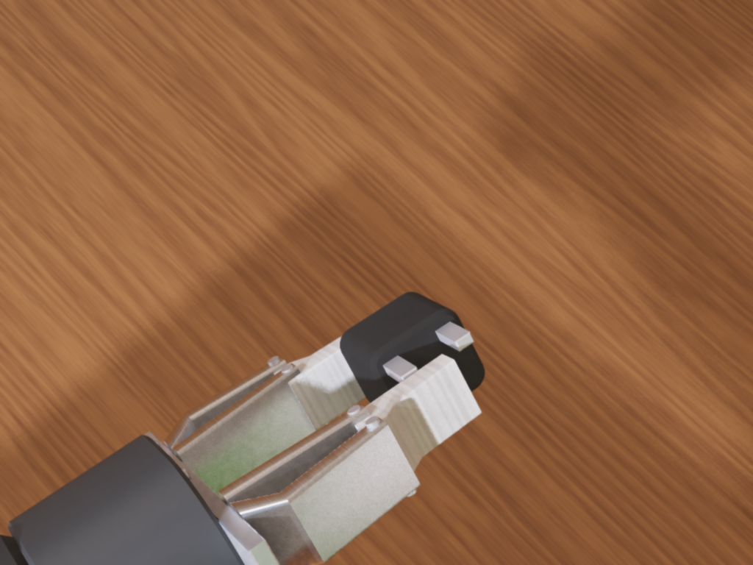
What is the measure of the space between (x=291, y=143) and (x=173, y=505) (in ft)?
4.012

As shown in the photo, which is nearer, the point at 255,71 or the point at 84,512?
the point at 84,512

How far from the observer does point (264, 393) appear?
1.825 feet

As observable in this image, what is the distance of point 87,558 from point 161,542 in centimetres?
2.3

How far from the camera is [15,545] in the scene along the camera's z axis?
1.633 ft

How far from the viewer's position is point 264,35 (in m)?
1.754

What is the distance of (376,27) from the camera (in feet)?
5.762

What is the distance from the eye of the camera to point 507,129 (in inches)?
66.71

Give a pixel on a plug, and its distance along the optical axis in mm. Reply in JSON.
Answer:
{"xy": [407, 344], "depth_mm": 535}

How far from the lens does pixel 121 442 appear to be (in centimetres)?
154.0

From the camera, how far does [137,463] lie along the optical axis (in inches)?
20.01

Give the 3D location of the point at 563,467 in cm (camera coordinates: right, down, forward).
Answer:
(18.3, 18.1, 152.2)

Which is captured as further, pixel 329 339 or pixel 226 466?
pixel 329 339

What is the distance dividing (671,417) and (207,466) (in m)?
1.057

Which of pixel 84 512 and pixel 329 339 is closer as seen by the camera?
pixel 84 512

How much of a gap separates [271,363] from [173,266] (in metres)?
1.066

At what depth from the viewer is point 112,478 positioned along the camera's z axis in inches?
19.97

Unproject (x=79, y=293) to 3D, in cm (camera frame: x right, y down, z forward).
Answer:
(-30.8, 1.1, 161.4)
